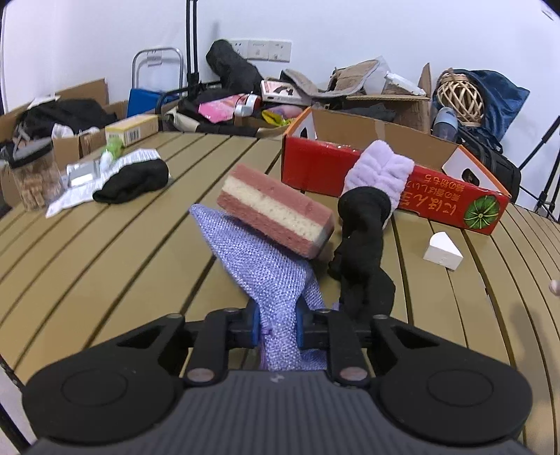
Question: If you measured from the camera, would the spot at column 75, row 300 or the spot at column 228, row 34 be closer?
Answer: The spot at column 75, row 300 is the nearer one.

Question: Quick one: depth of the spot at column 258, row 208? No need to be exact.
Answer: The camera is 0.16 meters from the spot at column 258, row 208.

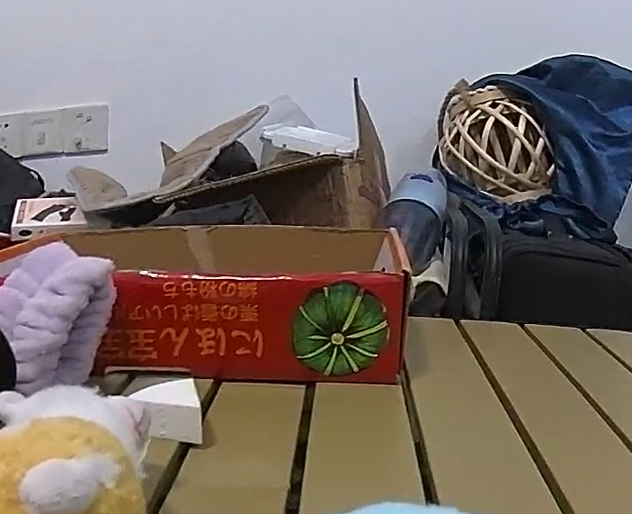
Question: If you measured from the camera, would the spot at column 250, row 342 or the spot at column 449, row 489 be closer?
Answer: The spot at column 449, row 489 is the nearer one.

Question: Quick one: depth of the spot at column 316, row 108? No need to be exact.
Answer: The camera is 1.16 meters from the spot at column 316, row 108.

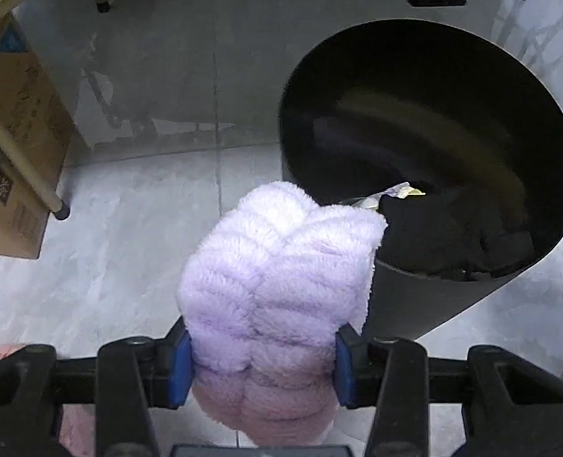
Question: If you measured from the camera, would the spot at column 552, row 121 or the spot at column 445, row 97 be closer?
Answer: The spot at column 552, row 121 is the nearer one.

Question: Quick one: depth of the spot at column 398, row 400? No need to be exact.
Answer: The camera is 0.08 meters from the spot at column 398, row 400.

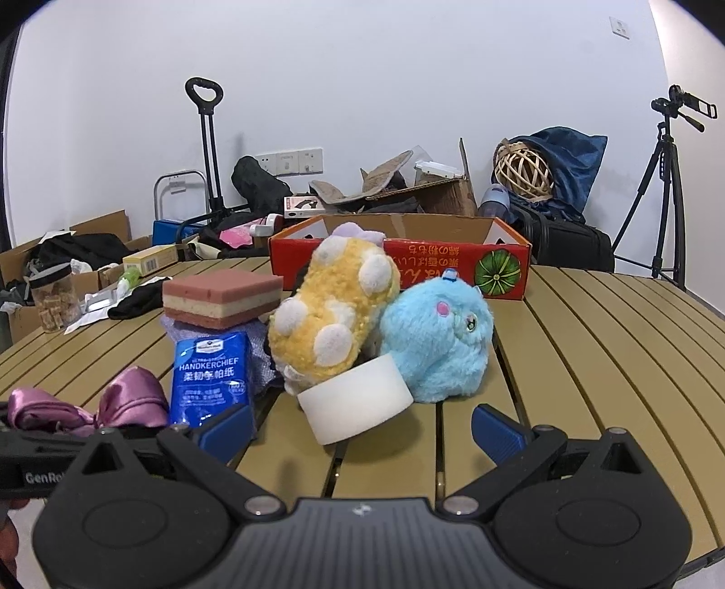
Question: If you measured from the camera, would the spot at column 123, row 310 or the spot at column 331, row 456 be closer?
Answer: The spot at column 331, row 456 is the nearer one.

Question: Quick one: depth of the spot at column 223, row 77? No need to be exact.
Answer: The camera is 0.96 meters from the spot at column 223, row 77.

